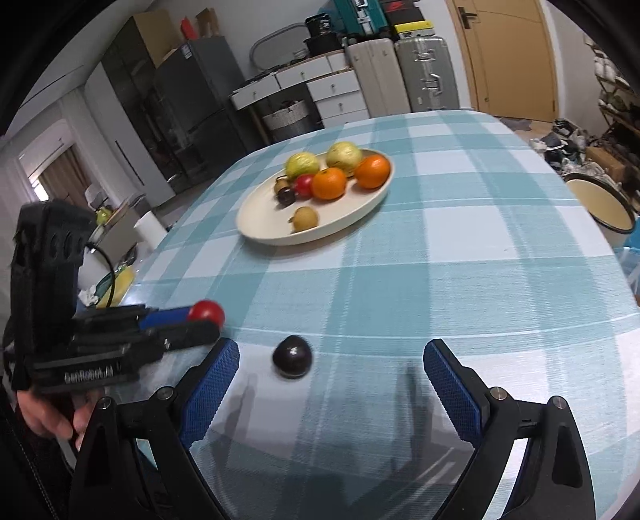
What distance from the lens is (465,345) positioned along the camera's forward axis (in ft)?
0.427

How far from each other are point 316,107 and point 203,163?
1.332 metres

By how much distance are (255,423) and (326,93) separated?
183.5 centimetres

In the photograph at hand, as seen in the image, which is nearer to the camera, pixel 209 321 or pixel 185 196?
pixel 209 321

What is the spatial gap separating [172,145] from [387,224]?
2.798 m

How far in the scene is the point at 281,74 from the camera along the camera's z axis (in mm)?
1267

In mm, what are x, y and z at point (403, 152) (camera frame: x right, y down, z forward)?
(107, -187, 325)

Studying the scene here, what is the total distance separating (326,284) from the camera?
201mm

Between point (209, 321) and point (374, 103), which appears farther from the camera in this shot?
point (374, 103)

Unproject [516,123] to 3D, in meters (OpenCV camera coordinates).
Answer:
(1.533, -1.282, 1.298)

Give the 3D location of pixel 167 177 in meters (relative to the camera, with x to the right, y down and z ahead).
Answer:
(-1.968, -1.190, 2.272)

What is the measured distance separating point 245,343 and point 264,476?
107 millimetres

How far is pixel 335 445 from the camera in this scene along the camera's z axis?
0.117 meters

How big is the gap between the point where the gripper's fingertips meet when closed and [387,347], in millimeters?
39

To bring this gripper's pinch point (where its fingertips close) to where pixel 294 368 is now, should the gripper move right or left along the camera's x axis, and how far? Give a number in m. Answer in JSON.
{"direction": "left", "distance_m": 0.024}

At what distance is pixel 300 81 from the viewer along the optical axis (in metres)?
1.305

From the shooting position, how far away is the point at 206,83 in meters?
1.305

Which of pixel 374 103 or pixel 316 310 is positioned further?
pixel 374 103

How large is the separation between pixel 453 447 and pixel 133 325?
24.5 cm

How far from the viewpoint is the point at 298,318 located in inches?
7.32

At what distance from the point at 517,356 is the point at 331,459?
12.4cm

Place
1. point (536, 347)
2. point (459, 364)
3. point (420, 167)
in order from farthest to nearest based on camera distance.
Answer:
point (420, 167), point (536, 347), point (459, 364)

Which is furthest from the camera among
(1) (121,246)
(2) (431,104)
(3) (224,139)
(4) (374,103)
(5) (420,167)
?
(3) (224,139)

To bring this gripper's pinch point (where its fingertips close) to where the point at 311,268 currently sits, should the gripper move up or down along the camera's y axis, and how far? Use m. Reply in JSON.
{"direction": "up", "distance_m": 0.044}

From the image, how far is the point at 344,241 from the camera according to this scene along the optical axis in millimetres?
229

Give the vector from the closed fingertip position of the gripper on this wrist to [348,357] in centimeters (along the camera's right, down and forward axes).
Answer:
(0.9, 1.5, 2.3)

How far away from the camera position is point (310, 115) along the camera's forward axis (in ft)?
5.306
